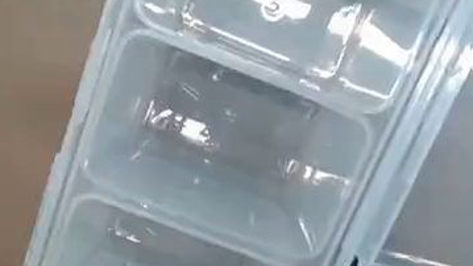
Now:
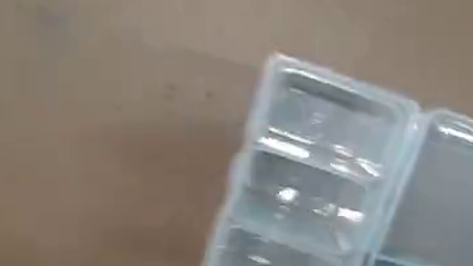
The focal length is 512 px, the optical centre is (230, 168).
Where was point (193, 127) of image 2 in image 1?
[56, 14]
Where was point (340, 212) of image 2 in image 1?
[308, 174]
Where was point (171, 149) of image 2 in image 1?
[19, 53]
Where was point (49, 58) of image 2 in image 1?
out of view
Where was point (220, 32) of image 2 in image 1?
out of view
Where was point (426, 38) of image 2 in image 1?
out of view
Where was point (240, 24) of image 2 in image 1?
out of view
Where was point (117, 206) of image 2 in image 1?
out of view
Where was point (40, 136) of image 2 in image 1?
out of view
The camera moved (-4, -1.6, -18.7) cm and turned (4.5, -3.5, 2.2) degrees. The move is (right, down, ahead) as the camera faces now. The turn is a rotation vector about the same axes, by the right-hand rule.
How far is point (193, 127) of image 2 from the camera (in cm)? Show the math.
In image 1: (56, 14)
Lens distortion: small
Without the rotation = (56, 14) rotated by (-4.5, 3.5, -2.2) degrees = (88, 65)
Shift in x = 88 − 193 = -105 px
Pixels from centre = 88 − 230 = -142 px
Depth = (focal length × move right − pixels from centre × move ahead) / shift = (512 × (-4) − (-142) × (-18.7)) / (-105) = (-2048 − 2655.4) / (-105) = -4703.4 / (-105) = 44.8 cm
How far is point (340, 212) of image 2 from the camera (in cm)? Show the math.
In image 1: (308, 174)
Lens distortion: small
Without the rotation = (308, 174) rotated by (-4.5, 3.5, -2.2) degrees = (342, 211)
Shift in x = 342 − 340 = 2 px, too small to triangulate
Depth ≈ 44.5 cm
